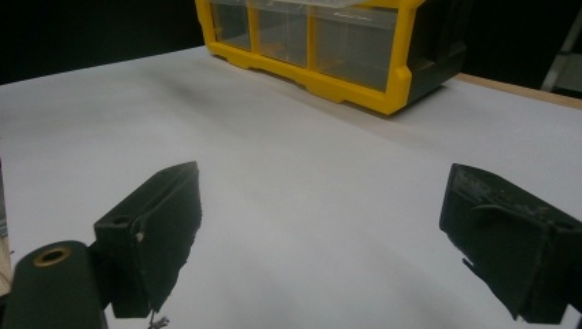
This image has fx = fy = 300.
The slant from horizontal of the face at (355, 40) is 88 degrees.
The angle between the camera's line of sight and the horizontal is 35 degrees.
